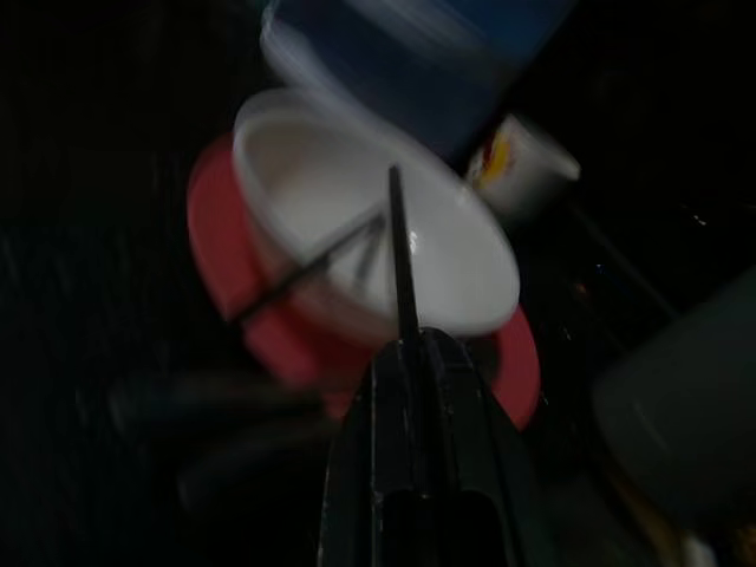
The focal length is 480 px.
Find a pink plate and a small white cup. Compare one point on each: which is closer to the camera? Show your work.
Pink plate: at (220, 247), depth ~ 19.8 cm
Small white cup: at (526, 164), depth ~ 40.7 cm
Comparison: 19.8 < 40.7
Closer: pink plate
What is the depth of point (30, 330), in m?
0.147
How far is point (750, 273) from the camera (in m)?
0.268
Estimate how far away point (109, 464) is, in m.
0.131
